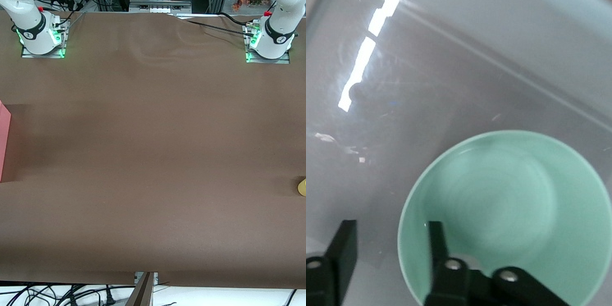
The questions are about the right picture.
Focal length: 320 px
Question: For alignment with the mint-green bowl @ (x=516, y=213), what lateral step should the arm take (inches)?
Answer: 3.1 inches right

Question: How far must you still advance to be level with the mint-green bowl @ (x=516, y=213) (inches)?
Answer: 1.8 inches

